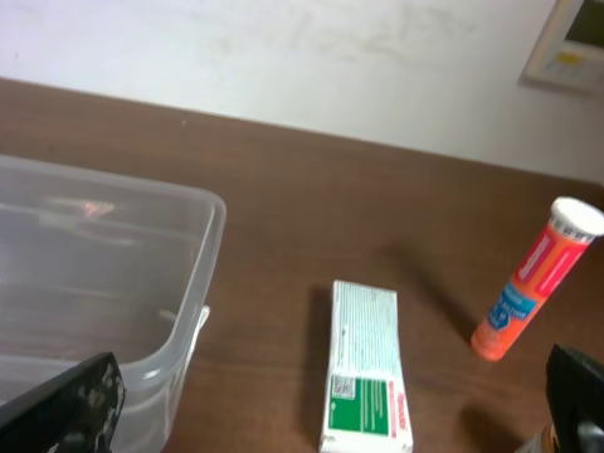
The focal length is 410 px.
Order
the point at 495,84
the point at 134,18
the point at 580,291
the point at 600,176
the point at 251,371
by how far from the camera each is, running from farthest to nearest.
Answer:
the point at 600,176 → the point at 495,84 → the point at 134,18 → the point at 580,291 → the point at 251,371

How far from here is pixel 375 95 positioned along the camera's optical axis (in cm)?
58.0

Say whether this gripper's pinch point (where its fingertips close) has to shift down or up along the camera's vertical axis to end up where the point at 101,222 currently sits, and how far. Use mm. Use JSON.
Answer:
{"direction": "up", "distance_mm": 37}

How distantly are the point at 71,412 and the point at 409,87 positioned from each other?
58.5cm

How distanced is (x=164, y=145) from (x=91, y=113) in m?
0.115

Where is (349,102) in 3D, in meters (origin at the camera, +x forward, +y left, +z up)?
(0.586, -0.069, 0.178)

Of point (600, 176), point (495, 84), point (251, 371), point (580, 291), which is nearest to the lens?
point (251, 371)

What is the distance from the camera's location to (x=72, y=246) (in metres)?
0.280

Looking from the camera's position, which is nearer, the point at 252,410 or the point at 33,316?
the point at 252,410

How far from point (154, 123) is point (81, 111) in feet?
0.295

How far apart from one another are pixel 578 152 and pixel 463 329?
18.92 inches

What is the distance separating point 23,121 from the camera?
0.476 meters

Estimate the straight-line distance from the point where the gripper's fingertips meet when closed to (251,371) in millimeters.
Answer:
191

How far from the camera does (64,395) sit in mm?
73

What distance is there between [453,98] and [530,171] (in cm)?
19.7

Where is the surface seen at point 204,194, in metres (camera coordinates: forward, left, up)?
(0.249, 0.058, 0.019)

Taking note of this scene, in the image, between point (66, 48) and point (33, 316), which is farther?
point (66, 48)

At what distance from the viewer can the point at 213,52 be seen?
544 mm

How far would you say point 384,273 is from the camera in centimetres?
37.9

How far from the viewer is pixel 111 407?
0.085 metres

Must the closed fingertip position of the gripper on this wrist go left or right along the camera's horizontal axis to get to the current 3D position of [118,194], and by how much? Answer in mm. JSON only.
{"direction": "left", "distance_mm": 114}

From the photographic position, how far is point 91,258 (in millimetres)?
284

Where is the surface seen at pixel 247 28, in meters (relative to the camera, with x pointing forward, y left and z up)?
(0.526, 0.070, 0.255)

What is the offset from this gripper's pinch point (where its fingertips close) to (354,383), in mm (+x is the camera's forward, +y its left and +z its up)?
(149, -28, -60)

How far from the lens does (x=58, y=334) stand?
26.8 cm

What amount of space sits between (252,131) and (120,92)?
0.191 m

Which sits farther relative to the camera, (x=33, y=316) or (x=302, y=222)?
(x=302, y=222)
